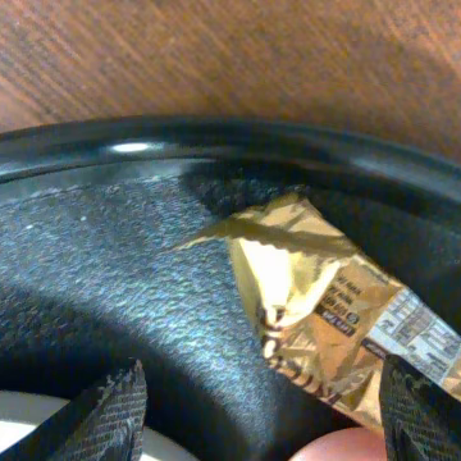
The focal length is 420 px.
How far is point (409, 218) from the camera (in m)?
0.12
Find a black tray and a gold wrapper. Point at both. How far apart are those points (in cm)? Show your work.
Black tray: at (24, 287), depth ≈ 10.9 cm
Gold wrapper: at (337, 315), depth ≈ 10.9 cm
Difference in the image plane ≈ 8.3 cm
Depth difference = 10.9 - 10.9 = 0.0 cm
Straight-line distance = sqrt(difference in the image plane^2 + depth difference^2) = sqrt(8.3^2 + 0.0^2) = 8.3 cm
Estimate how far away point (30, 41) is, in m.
0.09
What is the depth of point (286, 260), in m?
0.10
